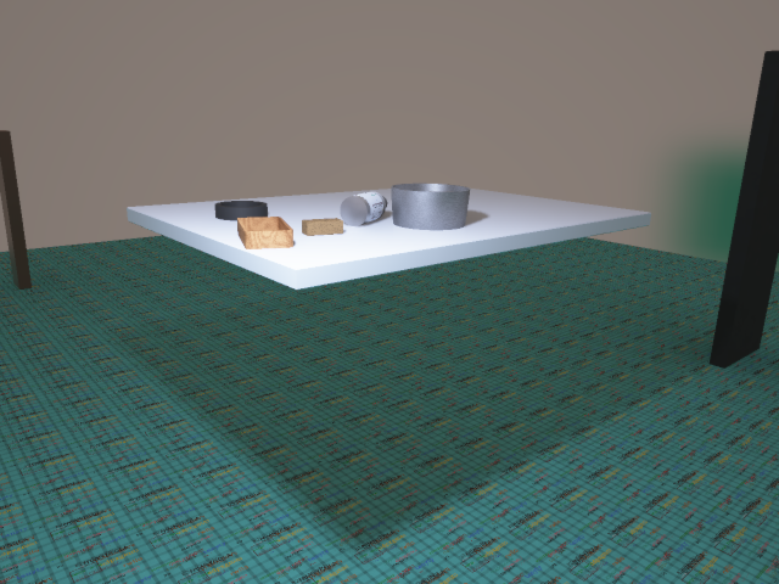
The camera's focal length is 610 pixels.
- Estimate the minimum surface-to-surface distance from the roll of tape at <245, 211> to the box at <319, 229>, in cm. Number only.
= 16.1
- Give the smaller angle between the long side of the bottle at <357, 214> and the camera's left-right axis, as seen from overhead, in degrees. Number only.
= 69
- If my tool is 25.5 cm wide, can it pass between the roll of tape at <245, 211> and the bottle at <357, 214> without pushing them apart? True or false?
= False
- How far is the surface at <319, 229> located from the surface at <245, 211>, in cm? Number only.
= 19.7
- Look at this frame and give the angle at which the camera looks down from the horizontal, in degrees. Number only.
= 16
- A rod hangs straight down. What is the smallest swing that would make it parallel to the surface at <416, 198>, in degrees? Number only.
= 4
